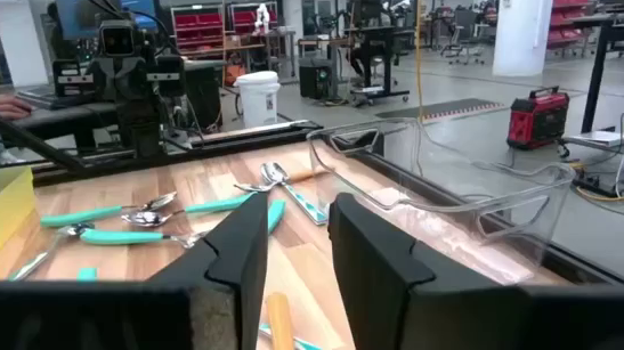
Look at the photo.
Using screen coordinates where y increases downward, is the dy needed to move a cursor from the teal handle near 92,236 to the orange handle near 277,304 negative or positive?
Positive.

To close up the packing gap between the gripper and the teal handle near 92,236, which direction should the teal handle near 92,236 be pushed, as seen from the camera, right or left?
Right.

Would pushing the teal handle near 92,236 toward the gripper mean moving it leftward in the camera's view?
No.

